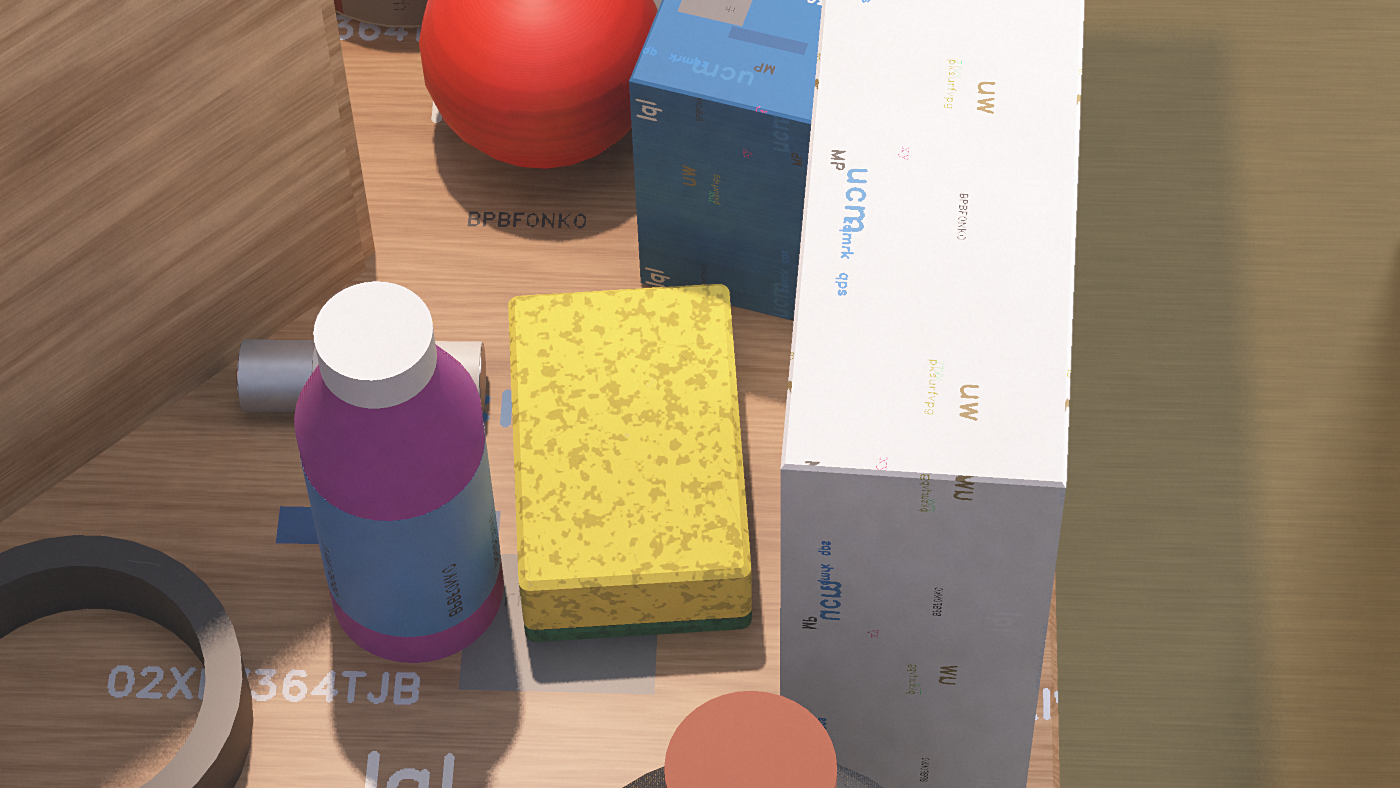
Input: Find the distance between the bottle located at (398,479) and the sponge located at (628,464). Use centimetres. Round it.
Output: 9 centimetres
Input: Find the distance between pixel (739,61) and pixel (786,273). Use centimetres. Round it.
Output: 8 centimetres
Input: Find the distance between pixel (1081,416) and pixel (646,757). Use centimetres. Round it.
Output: 100 centimetres
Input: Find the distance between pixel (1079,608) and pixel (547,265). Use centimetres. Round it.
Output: 86 centimetres
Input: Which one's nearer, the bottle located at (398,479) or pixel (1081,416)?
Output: the bottle located at (398,479)
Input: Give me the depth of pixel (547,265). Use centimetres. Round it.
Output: 104 centimetres
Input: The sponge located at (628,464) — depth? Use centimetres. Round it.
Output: 97 centimetres
